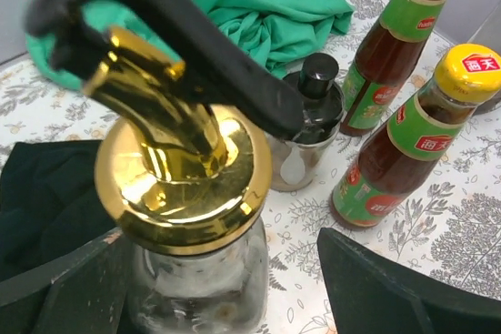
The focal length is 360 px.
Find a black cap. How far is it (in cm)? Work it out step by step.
Pixel: (320, 70)
Edges: (306, 95), (327, 55)
Apparent span = sqrt((327 - 306)^2 + (95 - 55)^2) = 45 px
Physical span ≈ 3.0 cm
Distance = focal length * physical span / apparent span = 360 * 3.0 / 45 = 24.0 cm
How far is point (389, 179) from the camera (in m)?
0.26
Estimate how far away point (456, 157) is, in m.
0.38
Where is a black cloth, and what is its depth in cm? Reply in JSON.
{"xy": [51, 214], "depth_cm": 28.8}
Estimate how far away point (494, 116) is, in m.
0.41
